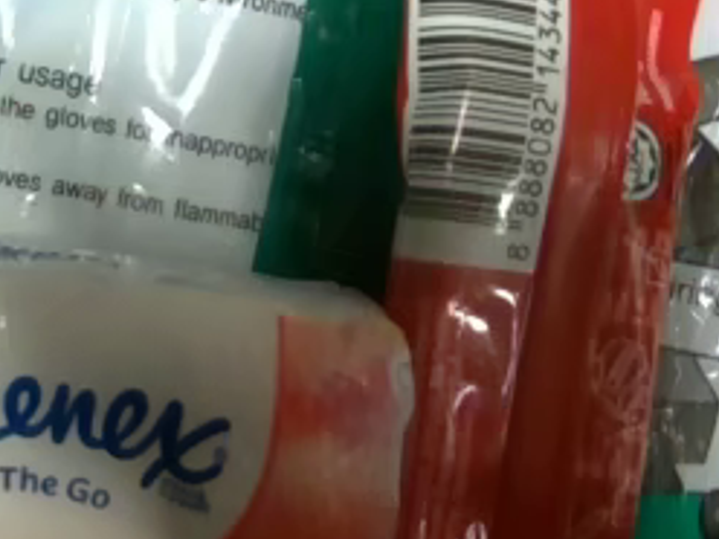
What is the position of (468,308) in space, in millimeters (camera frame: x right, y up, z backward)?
(9, -3, -85)

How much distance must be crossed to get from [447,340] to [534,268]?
0.40 inches

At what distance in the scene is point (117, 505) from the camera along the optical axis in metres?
0.066

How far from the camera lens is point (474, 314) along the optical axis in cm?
8.5

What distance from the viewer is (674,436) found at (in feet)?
0.312

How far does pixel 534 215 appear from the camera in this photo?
8.7 cm

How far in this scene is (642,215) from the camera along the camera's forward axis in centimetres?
9.1

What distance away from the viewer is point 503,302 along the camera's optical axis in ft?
0.282

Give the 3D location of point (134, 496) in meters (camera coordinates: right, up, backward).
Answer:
(-0.016, -0.016, -0.066)

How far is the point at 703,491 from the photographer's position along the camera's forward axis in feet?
0.313

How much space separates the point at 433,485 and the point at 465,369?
0.034ft

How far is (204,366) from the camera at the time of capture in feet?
0.221

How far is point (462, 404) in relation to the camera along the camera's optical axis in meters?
0.085

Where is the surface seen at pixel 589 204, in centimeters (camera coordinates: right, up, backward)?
(2.0, 0.6, -8.8)
